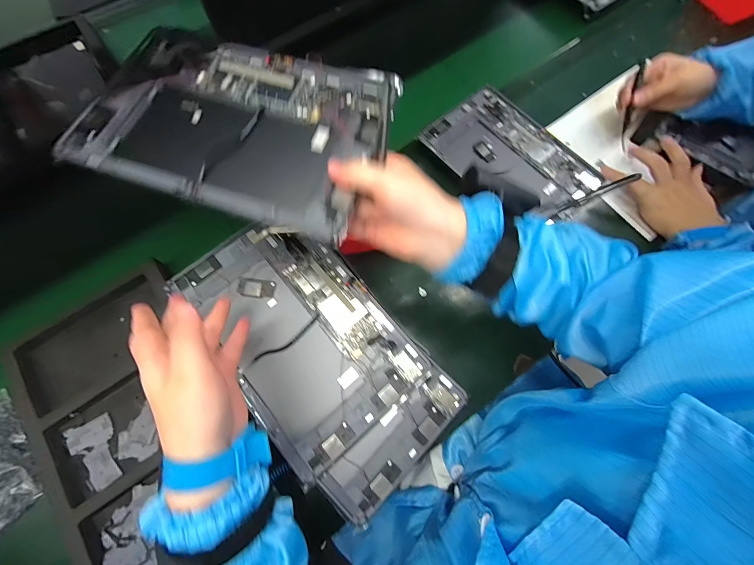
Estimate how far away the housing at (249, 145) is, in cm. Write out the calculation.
Opposite edges: (57, 141), (347, 226)
True size ≈ 26.5 cm
Size in pixels = √((347 − 57)² + (226 − 141)²) = 302 px
Focal length ≈ 320 px
Distance from the camera = focal length × true size / size in pixels = 320 × 26.5 / 302 = 28.1 cm
